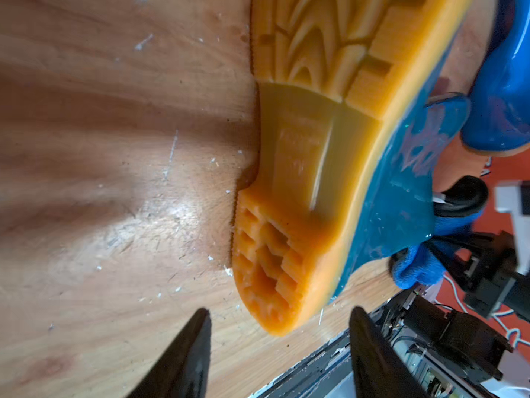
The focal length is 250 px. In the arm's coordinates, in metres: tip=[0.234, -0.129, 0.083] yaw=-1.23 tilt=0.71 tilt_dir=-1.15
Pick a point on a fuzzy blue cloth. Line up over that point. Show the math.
Fuzzy blue cloth: at (421, 268)
Where the gripper would land: (199, 235)
Gap right in the image ≈ 0.295 m
Gap up in the image ≈ -0.171 m
Image right, in the arm's axes = (cos(yaw), sin(yaw)) = (cos(-1.23), sin(-1.23)) = (0.334, -0.942)
Image up, in the arm's axes = (-sin(yaw), cos(yaw)) = (0.942, 0.334)
Move = gap right × image right + gap up × image up = 0.295 × (0.334, -0.942) + (-0.171) × (0.942, 0.334) = (-0.063, -0.335) m
New position = tip + move = (0.234, -0.129) + (-0.063, -0.335) = (0.171, -0.464) m
Distance to move = √((-0.063)² + (-0.335)²) = 0.341 m
Lined up already (within 0.02 m)? 0.341 ≥ 0.02, so no
